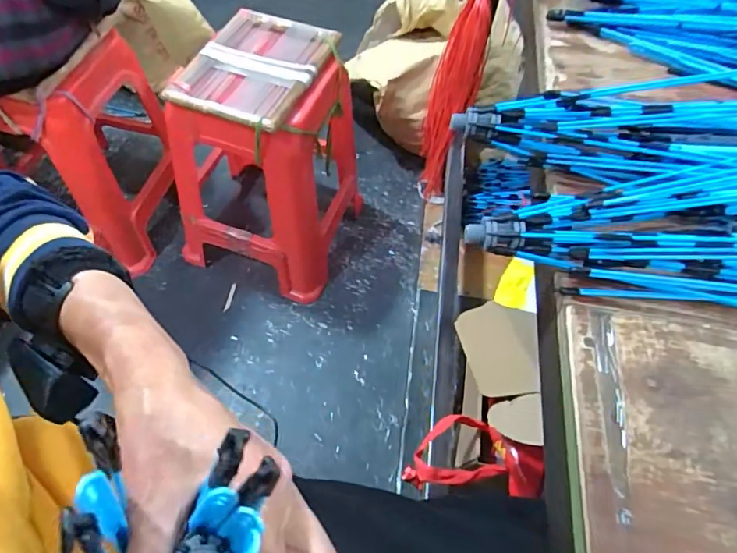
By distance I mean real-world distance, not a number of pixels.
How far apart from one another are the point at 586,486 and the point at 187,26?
1.68m

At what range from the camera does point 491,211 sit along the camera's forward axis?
1.29 metres

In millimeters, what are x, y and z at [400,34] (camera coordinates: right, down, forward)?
(83, -688, 1437)

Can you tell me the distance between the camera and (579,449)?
0.30m

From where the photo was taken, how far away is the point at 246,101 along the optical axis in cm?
90.7

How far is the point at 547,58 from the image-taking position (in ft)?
1.69

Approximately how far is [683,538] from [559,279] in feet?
0.55

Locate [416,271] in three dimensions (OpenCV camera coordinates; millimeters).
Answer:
(117, -14, 1306)

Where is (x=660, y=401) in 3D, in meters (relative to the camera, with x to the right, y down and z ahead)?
(0.176, 0.076, 0.324)

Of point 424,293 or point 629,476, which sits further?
point 424,293

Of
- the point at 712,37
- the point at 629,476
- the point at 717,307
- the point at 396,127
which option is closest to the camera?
the point at 629,476

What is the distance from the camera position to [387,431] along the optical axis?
1055 millimetres

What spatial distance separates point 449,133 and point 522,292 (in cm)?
45.2

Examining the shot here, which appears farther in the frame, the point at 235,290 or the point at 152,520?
the point at 235,290

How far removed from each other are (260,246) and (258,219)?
1.071 ft

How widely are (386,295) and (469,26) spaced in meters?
0.64

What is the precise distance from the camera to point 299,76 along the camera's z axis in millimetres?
906

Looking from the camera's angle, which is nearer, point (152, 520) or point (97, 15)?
point (152, 520)

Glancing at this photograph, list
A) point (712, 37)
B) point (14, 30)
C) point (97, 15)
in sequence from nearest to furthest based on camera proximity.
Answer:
point (712, 37) → point (14, 30) → point (97, 15)

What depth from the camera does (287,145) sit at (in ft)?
2.94

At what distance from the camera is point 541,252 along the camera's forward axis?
35.2 centimetres

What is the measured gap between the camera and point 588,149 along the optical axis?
16.11 inches

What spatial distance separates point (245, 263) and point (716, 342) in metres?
1.08
